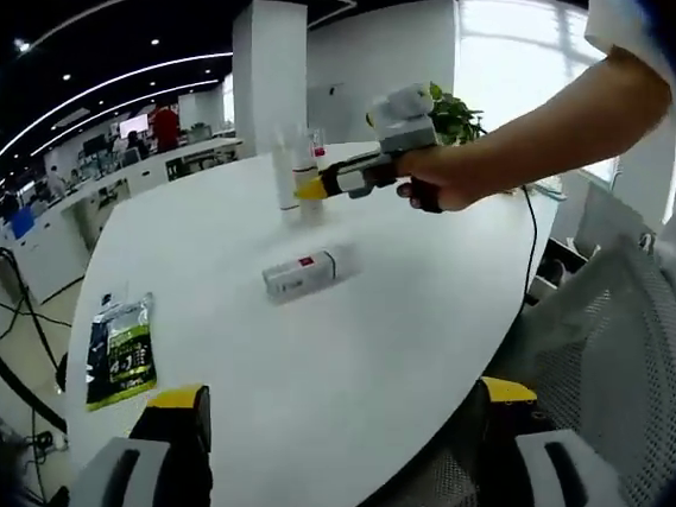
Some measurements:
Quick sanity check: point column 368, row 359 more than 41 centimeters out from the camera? No.
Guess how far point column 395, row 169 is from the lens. ~25.9 centimeters.
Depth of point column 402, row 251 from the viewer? ~36.8 centimeters.
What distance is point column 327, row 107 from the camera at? ~311.8 centimeters.
